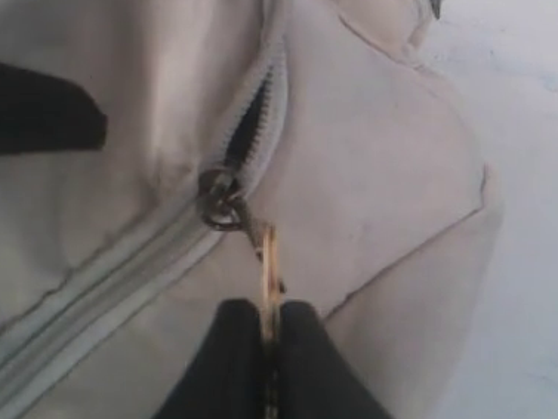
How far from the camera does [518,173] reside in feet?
1.26

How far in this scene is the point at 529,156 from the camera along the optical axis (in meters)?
0.39

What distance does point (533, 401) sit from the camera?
14.40 inches

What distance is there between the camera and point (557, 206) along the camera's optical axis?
0.39 meters

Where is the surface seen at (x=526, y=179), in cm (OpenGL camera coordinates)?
(12.8, 1.6, -38.4)

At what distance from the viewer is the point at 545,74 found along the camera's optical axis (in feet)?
1.30

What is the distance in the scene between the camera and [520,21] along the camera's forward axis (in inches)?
15.71

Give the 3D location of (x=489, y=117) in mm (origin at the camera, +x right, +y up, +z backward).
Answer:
(111, 49, -387)

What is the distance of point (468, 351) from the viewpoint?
1.196 ft

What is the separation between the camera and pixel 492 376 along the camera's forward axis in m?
0.36

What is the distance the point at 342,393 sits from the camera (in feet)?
0.30

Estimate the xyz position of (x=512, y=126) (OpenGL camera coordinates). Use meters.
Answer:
(0.123, 0.044, -0.388)
